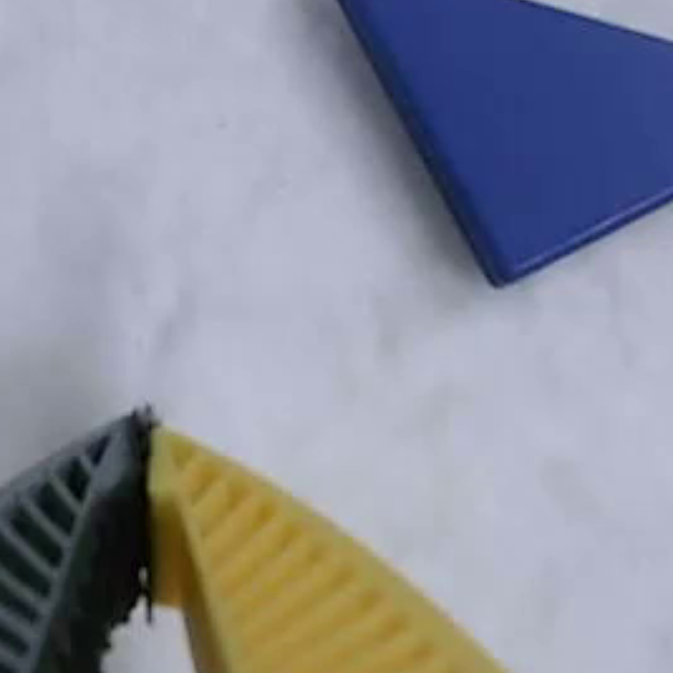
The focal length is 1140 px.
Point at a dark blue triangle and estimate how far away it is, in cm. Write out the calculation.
Position in the image: (568, 114)
Endpoints: (512, 283), (590, 19)
Span in the image = √((590 − 512)² + (283 − 19)²) = 275 px
True span ≈ 3.2 cm
Depth = focal length × true span / span in the image = 1140 × 3.2 / 275 = 13.3 cm
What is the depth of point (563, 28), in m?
0.132
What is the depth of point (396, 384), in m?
0.136
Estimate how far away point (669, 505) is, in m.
0.132
